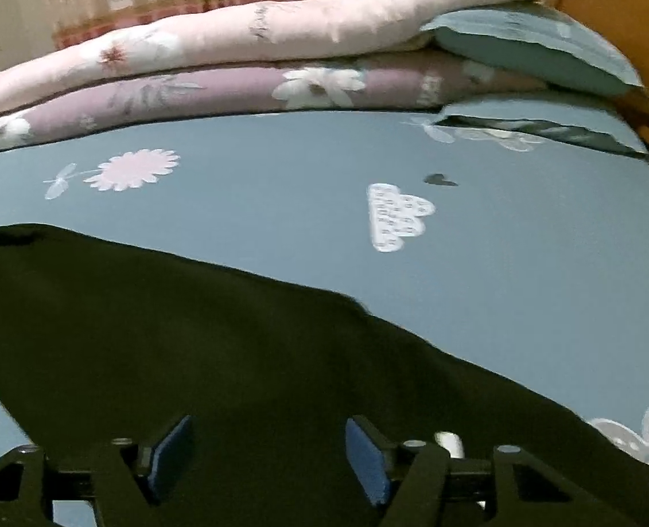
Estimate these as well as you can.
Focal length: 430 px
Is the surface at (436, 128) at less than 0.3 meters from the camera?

no

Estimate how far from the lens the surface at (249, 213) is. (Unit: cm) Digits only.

46.5

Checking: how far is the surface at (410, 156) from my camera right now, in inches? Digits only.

22.8

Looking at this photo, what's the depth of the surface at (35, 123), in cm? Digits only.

78.7

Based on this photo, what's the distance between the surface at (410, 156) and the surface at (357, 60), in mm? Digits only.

277

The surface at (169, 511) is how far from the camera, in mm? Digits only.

203

